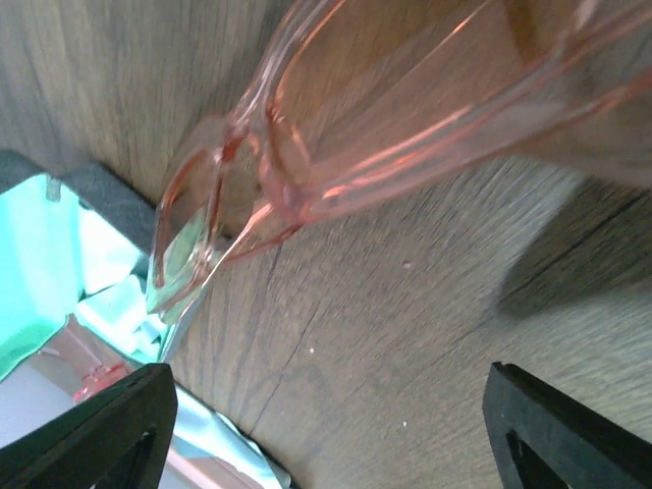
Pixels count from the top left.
1. I'm wondering how far the spot at <310, 46> is from the spot at <319, 317>. Use centimeters. Return JSON.
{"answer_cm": 9.2}
2. Estimate the camera's range to the spot at <467, 184>. Use centimeters. Return JSON.
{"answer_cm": 8.3}
3. Please give distance of the spot at <125, 251> from the spot at <467, 184>. Use centimeters. Return JSON.
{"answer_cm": 14.6}
4. The spot at <125, 251> — depth, in centimeters? Return JSON.
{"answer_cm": 17.1}
5. Can you estimate how far the spot at <467, 292> is from the spot at <464, 144>, in centimeters? Return JSON.
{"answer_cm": 4.1}
6. For this image, determine the depth of the spot at <467, 292>. Use centimeters. Return JSON.
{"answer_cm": 10.2}
7. What's the distance to the spot at <464, 144> from the camera position, in centimeters? Return JSON.
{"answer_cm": 7.8}
